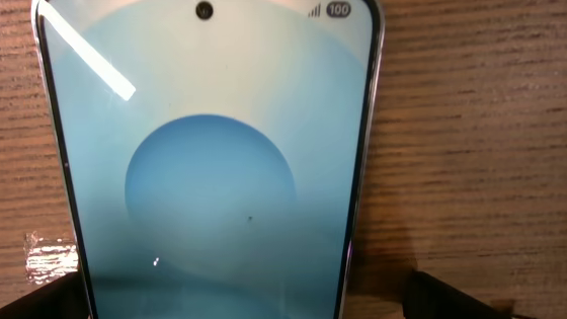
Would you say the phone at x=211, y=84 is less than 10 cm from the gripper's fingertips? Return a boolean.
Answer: true
